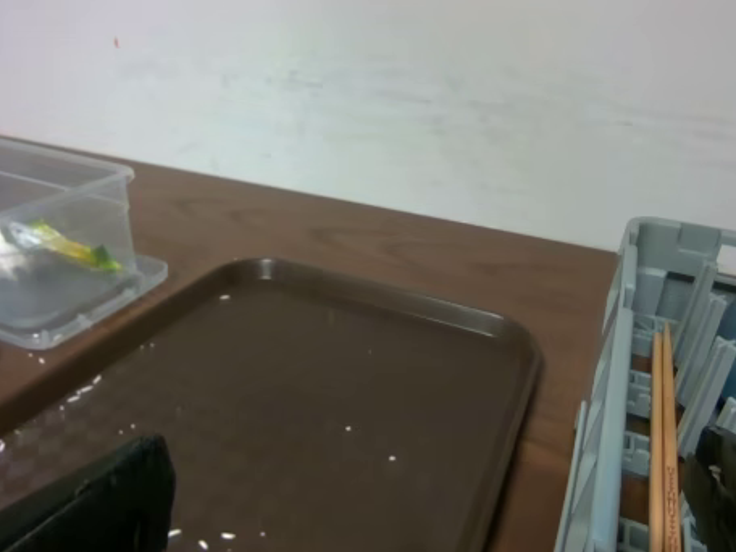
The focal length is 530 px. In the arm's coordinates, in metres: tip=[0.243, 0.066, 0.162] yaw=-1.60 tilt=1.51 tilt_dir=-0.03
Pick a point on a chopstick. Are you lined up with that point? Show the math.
Chopstick: at (657, 543)
Going straight down, the gripper lands: below the picture
Gap right in the picture ≈ 0.121 m
Gap up in the picture ≈ 0.100 m
Picture right, in the arm's axes = (cos(yaw), sin(yaw)) = (cos(-1.60), sin(-1.60)) = (-0.029, -1.000)
Picture up, in the arm's axes = (-sin(yaw), cos(yaw)) = (1.000, -0.029)
Move = gap right · picture right + gap up · picture up = 0.121 · (-0.029, -1.000) + 0.100 · (1.000, -0.029) = (0.096, -0.124) m
Goal = tip + move = (0.243, 0.066) + (0.096, -0.124) = (0.339, -0.058) m
Length of the move = √(0.096² + (-0.124)²) = 0.157 m
Lined up (within 0.02 m)? 0.157 ≥ 0.02, so no
